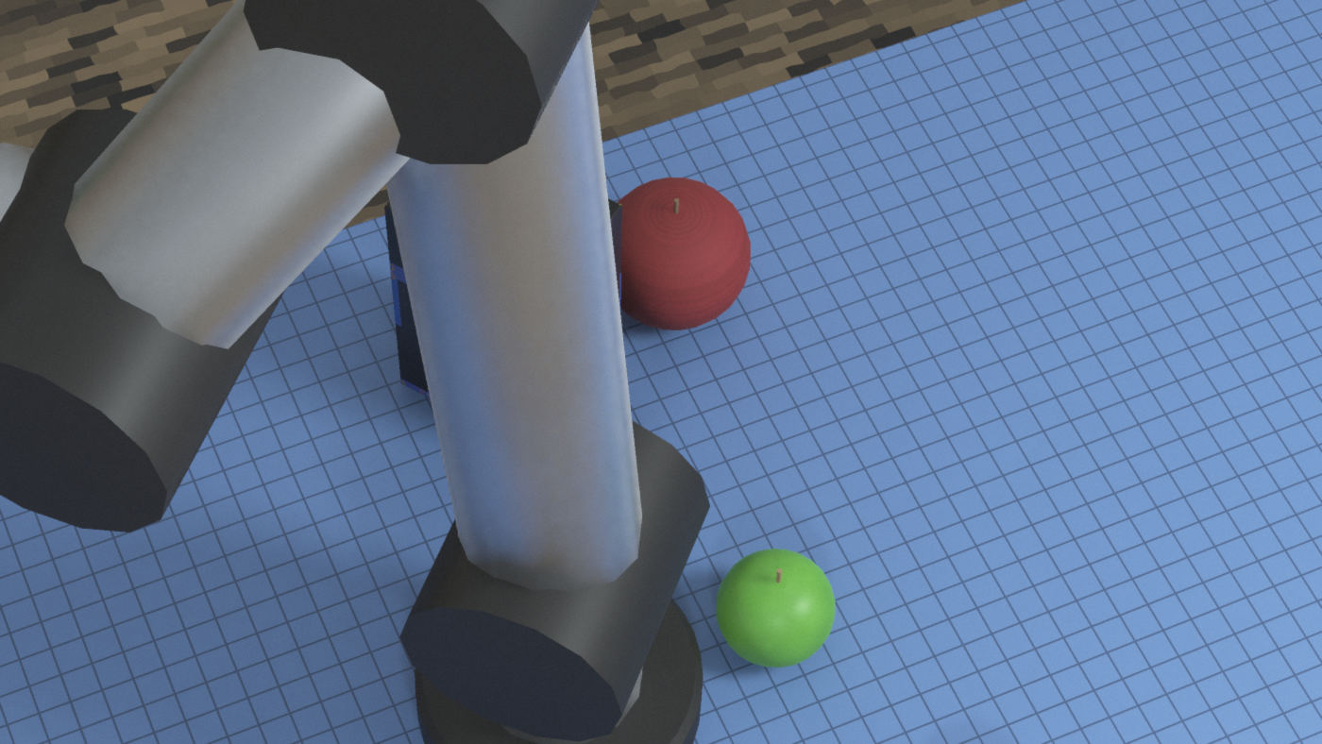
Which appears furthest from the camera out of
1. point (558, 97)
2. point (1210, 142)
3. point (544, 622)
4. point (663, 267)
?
point (1210, 142)

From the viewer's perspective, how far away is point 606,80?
113.87 inches

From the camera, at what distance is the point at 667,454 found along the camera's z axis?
4.454 feet

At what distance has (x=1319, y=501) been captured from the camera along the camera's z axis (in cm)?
155.9

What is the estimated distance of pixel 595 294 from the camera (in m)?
1.16

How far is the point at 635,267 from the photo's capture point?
1.56m

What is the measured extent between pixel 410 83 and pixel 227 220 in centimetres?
8.9

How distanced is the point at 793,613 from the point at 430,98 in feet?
1.71

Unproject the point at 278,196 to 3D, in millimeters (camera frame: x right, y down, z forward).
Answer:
(-134, -61, 1032)

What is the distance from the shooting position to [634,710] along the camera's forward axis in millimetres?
1443

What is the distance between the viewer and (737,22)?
2937mm

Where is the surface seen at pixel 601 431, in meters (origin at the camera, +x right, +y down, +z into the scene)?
(-0.025, 0.025, 1.229)

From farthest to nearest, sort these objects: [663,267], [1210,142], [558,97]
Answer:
[1210,142] → [663,267] → [558,97]

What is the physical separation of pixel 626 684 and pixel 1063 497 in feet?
1.08

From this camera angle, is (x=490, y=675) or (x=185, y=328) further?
(x=490, y=675)

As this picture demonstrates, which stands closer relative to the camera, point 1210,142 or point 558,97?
point 558,97

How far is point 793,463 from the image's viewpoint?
61.60 inches

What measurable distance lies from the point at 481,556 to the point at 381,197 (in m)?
1.53

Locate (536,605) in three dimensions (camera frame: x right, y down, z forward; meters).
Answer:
(-0.055, 0.103, 1.301)

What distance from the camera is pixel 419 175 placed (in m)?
1.07

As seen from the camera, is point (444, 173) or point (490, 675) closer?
point (444, 173)

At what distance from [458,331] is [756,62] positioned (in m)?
1.79

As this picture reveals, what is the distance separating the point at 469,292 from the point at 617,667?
0.26 meters
